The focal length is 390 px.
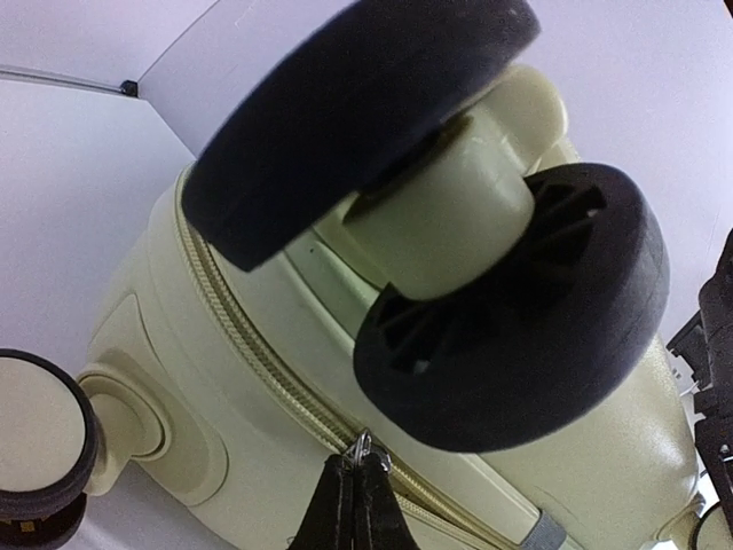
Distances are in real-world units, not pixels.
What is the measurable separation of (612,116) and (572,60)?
11.0cm

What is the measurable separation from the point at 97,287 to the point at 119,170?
15.0cm

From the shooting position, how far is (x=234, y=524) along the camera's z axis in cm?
13.2

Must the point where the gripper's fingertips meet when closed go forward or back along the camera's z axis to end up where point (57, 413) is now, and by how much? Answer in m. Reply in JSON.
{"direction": "back", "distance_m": 0.018}

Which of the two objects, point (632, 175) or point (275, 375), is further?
point (632, 175)

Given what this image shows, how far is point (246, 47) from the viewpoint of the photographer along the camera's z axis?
47.5 centimetres

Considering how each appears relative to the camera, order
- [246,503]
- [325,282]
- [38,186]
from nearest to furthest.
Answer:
[325,282]
[246,503]
[38,186]

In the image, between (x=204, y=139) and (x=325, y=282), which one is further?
(x=204, y=139)

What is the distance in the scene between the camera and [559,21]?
0.460 metres

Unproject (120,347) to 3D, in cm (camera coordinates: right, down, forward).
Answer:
(-7.4, 2.5, 10.6)

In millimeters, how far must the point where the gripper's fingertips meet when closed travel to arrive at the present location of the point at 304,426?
20

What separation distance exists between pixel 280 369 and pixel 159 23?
520 millimetres

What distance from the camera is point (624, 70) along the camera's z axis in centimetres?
47.5

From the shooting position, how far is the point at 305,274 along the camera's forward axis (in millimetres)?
98

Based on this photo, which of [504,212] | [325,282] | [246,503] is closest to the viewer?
[504,212]

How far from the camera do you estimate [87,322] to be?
0.176 m

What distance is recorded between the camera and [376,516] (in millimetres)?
65

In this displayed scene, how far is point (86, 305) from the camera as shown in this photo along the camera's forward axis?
183 mm

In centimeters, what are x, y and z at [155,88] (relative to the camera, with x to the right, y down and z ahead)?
(-29.5, -26.4, 48.0)

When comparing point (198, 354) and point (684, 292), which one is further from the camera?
point (684, 292)

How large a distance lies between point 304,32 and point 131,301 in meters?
0.495

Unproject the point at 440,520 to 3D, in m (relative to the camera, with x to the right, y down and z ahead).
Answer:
(0.027, 0.083, 0.109)

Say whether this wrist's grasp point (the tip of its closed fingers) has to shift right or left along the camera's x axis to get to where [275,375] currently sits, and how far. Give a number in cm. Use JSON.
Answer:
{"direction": "left", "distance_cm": 2.1}

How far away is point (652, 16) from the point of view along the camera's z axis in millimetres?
441

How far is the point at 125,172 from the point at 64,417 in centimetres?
29.1

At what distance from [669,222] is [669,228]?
0.011 meters

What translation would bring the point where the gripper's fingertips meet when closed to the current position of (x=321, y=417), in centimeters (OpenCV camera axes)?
(-0.9, -1.1, 1.1)
